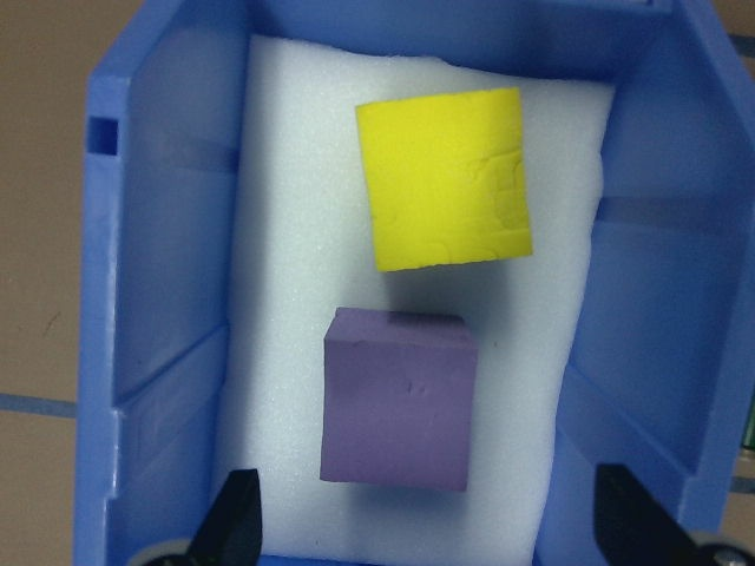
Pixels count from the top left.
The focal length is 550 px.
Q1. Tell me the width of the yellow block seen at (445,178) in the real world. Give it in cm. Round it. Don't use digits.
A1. six centimetres

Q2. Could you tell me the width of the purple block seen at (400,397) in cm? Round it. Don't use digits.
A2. six centimetres

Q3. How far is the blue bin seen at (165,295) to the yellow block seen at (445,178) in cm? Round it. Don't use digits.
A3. eleven centimetres

